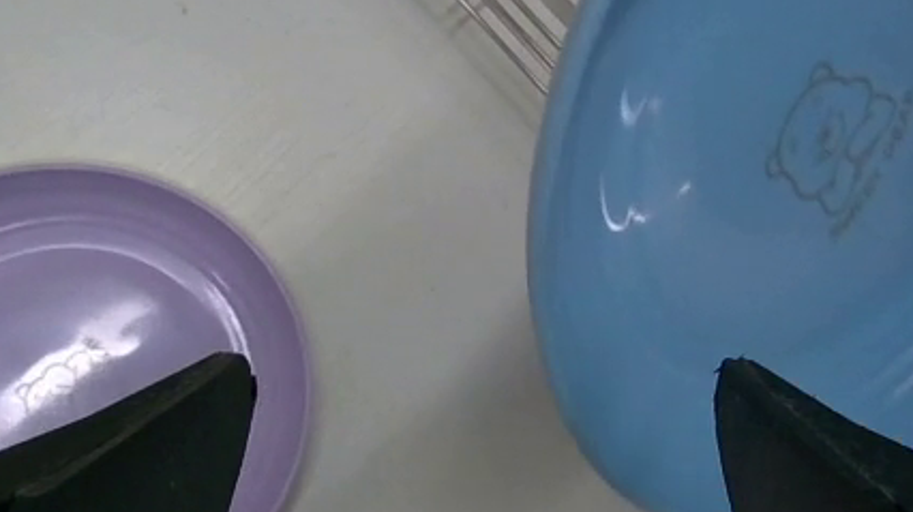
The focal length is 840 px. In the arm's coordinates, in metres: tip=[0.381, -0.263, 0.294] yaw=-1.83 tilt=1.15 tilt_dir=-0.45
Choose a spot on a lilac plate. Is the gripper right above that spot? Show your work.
Lilac plate: pixel (18, 300)
Spot straight below the gripper: (292, 434)
Error right in the picture: about -0.119 m
Error up in the picture: about 0.056 m
Picture right, in the arm's axes = (cos(yaw), sin(yaw)) = (cos(-1.83), sin(-1.83)) = (-0.256, -0.967)
Picture up, in the arm's axes = (-sin(yaw), cos(yaw)) = (0.967, -0.256)
Move = error right * picture right + error up * picture up = -0.119 * (-0.256, -0.967) + 0.056 * (0.967, -0.256) = (0.085, 0.101) m
Target = tip + move = (0.381, -0.263) + (0.085, 0.101) = (0.466, -0.162) m
Length of the move = sqrt(0.085^2 + 0.101^2) = 0.132 m
Lined up (within 0.02 m)? 0.132 >= 0.02, so no
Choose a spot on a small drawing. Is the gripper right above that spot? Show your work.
Small drawing: pixel (836, 125)
Spot straight below the gripper: (292, 434)
Error right in the picture: about 0.103 m
Error up in the picture: about 0.071 m
Picture right, in the arm's axes = (cos(yaw), sin(yaw)) = (cos(-1.83), sin(-1.83)) = (-0.256, -0.967)
Picture up, in the arm's axes = (-sin(yaw), cos(yaw)) = (0.967, -0.256)
Move = error right * picture right + error up * picture up = 0.103 * (-0.256, -0.967) + 0.071 * (0.967, -0.256) = (0.042, -0.118) m
Target = tip + move = (0.381, -0.263) + (0.042, -0.118) = (0.423, -0.381) m
Length of the move = sqrt(0.042^2 + (-0.118)^2) = 0.125 m
Lined up (within 0.02 m)? 0.125 >= 0.02, so no
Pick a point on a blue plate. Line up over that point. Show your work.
Blue plate: pixel (860, 71)
Spot straight below the gripper: (292, 434)
Error right in the picture: about 0.105 m
Error up in the picture: about 0.083 m
Picture right, in the arm's axes = (cos(yaw), sin(yaw)) = (cos(-1.83), sin(-1.83)) = (-0.256, -0.967)
Picture up, in the arm's axes = (-sin(yaw), cos(yaw)) = (0.967, -0.256)
Move = error right * picture right + error up * picture up = 0.105 * (-0.256, -0.967) + 0.083 * (0.967, -0.256) = (0.053, -0.123) m
Target = tip + move = (0.381, -0.263) + (0.053, -0.123) = (0.434, -0.386) m
Length of the move = sqrt(0.053^2 + (-0.123)^2) = 0.134 m
Lined up before moving (within 0.02 m)? 0.134 >= 0.02, so no
